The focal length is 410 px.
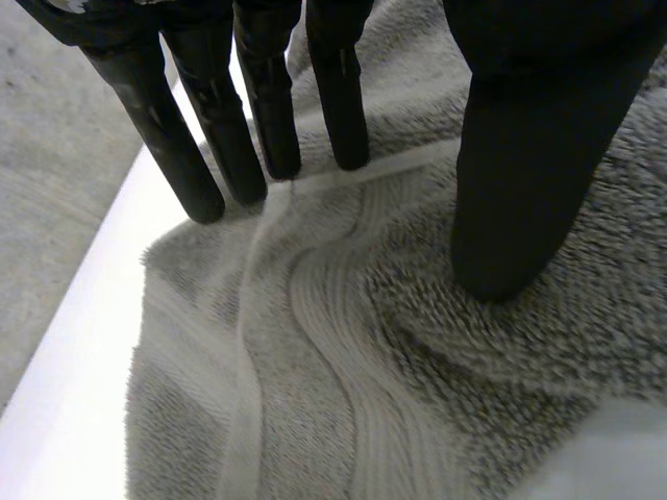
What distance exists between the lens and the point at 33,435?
0.387m

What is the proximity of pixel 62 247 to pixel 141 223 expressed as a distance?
119mm

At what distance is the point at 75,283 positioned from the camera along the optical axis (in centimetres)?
48.8

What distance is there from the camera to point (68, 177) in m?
0.502

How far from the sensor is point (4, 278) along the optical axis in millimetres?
449

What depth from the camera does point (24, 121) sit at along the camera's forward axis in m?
0.472

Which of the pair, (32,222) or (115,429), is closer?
(115,429)

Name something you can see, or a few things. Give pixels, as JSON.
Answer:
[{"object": "towel", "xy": [344, 345]}]

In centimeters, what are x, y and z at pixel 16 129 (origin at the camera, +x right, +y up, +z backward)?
(-36.6, 14.3, -46.6)

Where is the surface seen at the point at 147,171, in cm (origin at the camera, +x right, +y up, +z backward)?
(-23.7, 10.4, -51.6)

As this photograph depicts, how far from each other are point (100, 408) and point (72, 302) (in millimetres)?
173

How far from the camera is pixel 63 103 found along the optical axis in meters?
0.503

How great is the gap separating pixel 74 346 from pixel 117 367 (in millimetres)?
97

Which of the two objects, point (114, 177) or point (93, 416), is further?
point (114, 177)

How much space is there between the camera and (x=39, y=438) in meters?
0.382

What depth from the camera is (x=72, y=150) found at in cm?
50.7

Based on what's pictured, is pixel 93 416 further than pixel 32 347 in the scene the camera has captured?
No

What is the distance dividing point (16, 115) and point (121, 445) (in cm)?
40.0
